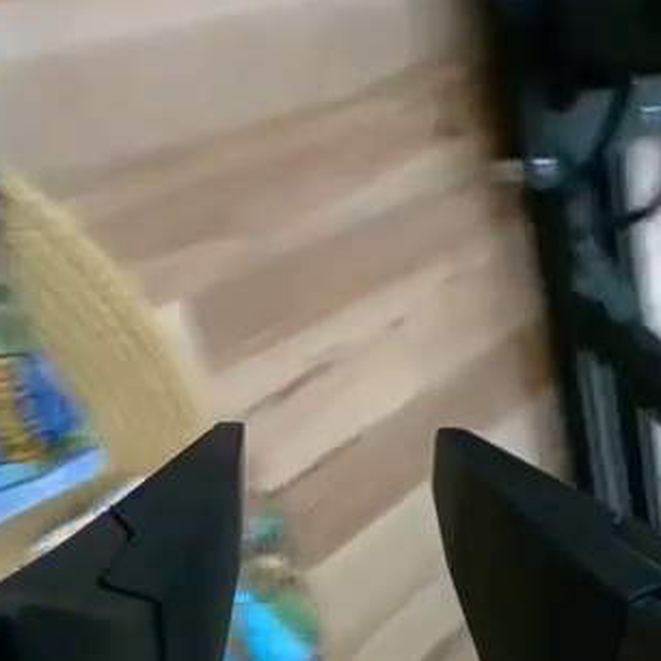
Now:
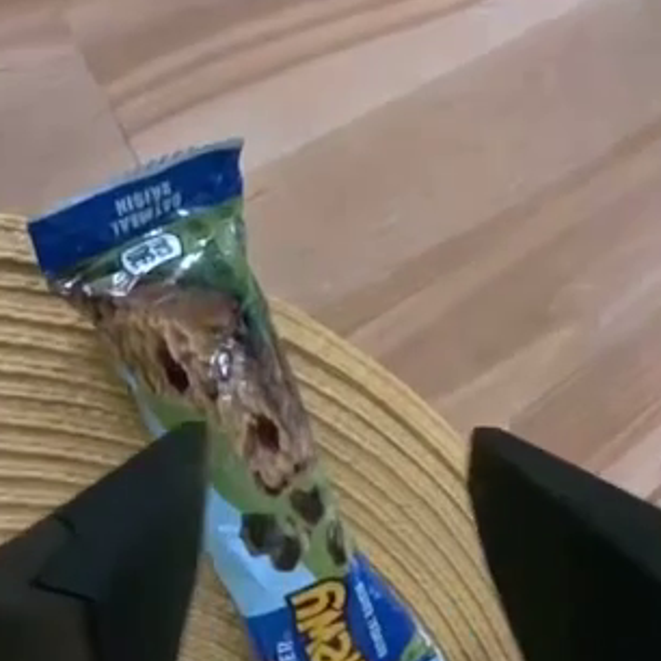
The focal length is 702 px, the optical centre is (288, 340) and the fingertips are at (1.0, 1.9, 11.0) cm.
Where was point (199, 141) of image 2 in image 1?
out of view
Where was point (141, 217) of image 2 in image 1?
out of view
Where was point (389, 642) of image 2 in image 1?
[58, 423]
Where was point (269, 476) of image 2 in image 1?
out of view
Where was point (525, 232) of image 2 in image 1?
[219, 158]
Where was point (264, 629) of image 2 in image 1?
out of view
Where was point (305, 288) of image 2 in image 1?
[32, 157]
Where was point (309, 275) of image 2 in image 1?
[38, 148]
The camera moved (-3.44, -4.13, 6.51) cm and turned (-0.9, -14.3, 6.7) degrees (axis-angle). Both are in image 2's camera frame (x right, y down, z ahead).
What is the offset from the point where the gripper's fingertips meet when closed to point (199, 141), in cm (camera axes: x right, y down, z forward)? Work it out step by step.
In image 1: out of view, so can't triangulate
Depth by eye ≈ 15.2 cm
Right of the camera = (x - centre x) · depth / focal length = (199 - 288) · 15.2 / 702 = -1.9 cm
Down from the camera = (y - centre y) · depth / focal length = (141 - 340) · 15.2 / 702 = -4.3 cm
From the fingertips = (right, down, depth) - fingertips = (-1.9, -4.3, 15.2) - (1.0, 1.9, 11.0) = (-2.9, -6.2, 4.2) cm
Between the fingers? no
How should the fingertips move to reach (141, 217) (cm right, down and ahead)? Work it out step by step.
In image 1: out of view, so can't triangulate
Depth by eye ≈ 12.6 cm
Right of the camera = (x - centre x) · depth / focal length = (141 - 288) · 12.6 / 702 = -2.6 cm
Down from the camera = (y - centre y) · depth / focal length = (217 - 340) · 12.6 / 702 = -2.2 cm
From the fingertips = (right, down, depth) - fingertips = (-2.6, -2.2, 12.6) - (1.0, 1.9, 11.0) = (-3.6, -4.1, 1.6) cm
Between the fingers? no
